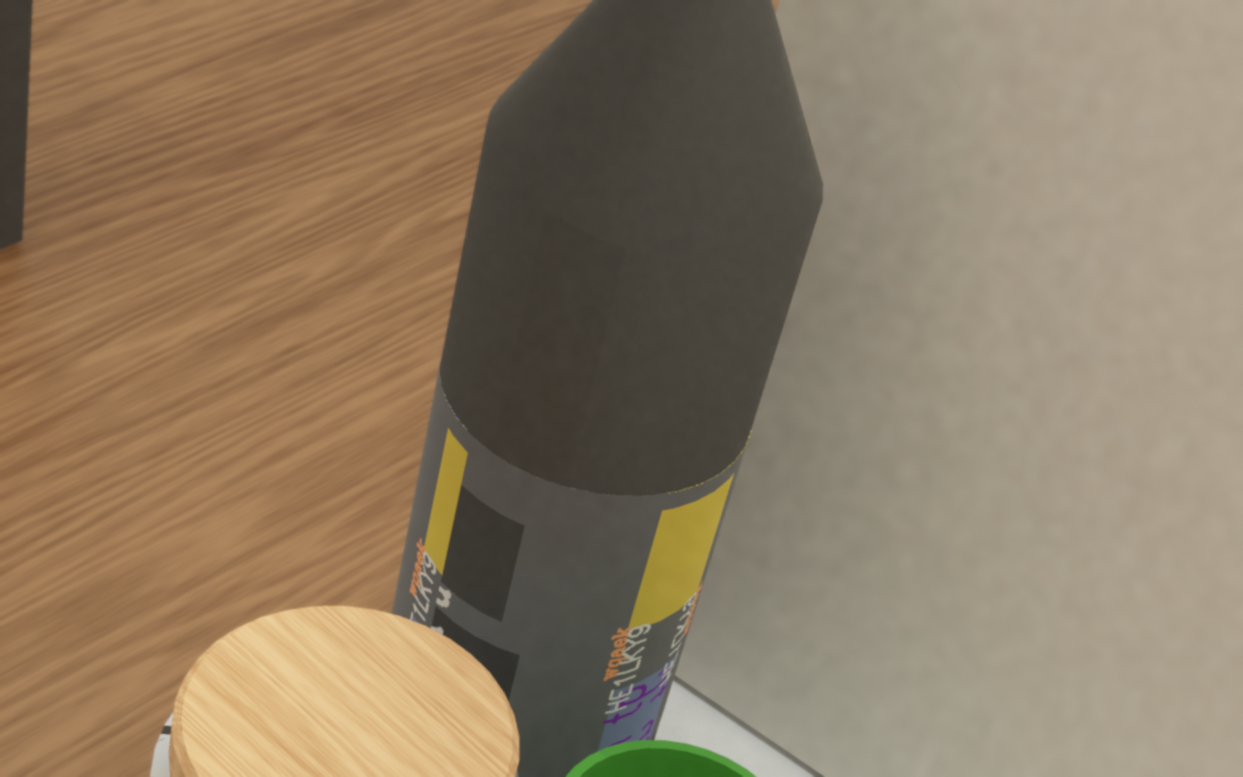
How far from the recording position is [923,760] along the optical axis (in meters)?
0.688

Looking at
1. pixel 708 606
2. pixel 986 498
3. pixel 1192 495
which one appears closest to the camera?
pixel 1192 495

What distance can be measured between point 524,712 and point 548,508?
76 millimetres

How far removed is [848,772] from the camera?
71.0 cm

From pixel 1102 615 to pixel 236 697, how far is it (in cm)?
25.4

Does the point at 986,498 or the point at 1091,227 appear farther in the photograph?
the point at 986,498

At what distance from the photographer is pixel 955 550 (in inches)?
25.41

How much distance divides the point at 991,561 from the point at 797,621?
0.080 meters

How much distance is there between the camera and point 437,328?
211.5cm

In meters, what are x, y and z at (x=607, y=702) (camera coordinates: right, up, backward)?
(-0.004, -0.090, -0.624)

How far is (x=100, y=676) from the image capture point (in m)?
1.684

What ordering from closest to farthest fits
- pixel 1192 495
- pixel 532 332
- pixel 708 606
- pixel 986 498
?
pixel 532 332
pixel 1192 495
pixel 986 498
pixel 708 606

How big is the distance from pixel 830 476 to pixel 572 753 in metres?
0.115

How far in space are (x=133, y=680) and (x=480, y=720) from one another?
4.016ft

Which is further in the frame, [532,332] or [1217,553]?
[1217,553]

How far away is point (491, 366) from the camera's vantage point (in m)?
0.561

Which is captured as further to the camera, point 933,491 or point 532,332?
point 933,491

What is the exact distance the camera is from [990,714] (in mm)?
664

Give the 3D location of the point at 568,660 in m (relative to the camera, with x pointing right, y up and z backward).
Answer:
(-0.015, -0.076, -0.608)

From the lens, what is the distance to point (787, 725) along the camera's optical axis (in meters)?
0.717

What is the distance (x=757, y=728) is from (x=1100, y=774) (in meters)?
0.125

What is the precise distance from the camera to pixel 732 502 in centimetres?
69.1

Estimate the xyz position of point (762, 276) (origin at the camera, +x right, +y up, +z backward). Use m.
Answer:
(0.035, 0.028, -0.539)
